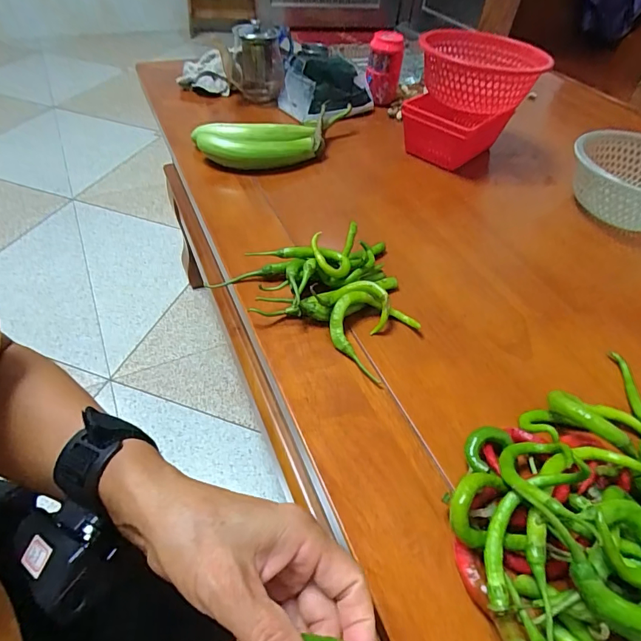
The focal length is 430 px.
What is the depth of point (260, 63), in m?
0.658
